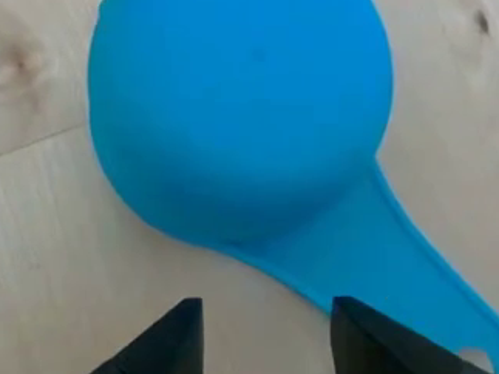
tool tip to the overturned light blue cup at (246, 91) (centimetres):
5
